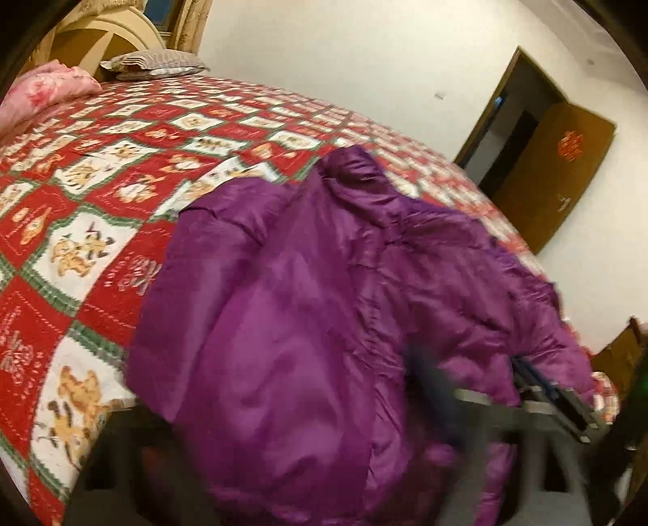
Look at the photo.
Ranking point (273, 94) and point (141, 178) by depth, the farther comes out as point (273, 94).
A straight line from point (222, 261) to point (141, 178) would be 0.172 meters long.
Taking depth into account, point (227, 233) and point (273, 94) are 0.946 meters apart.
